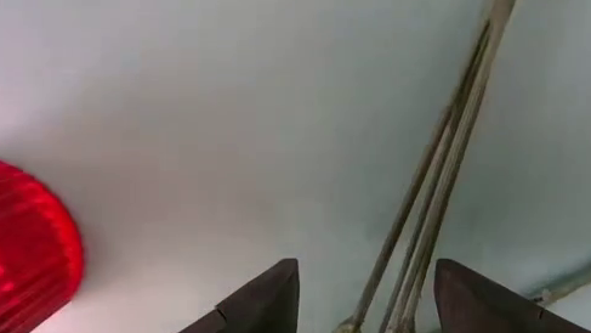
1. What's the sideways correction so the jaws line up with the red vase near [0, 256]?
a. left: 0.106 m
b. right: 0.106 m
a
